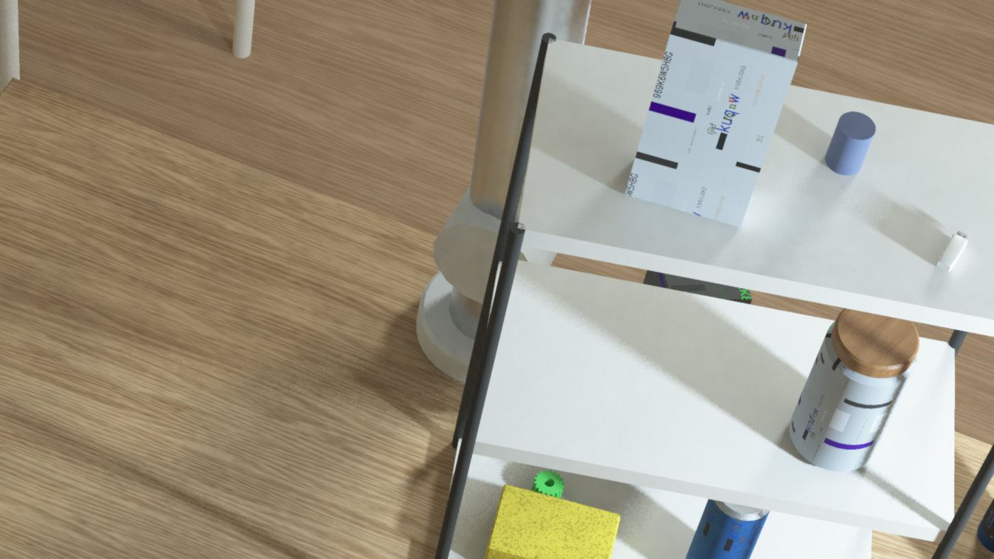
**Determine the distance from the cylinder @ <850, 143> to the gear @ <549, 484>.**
approximately 57 cm

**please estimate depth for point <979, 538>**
approximately 219 cm

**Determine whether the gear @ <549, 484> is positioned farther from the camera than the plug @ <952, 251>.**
yes

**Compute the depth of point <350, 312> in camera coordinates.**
approximately 225 cm

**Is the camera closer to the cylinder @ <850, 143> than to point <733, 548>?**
yes

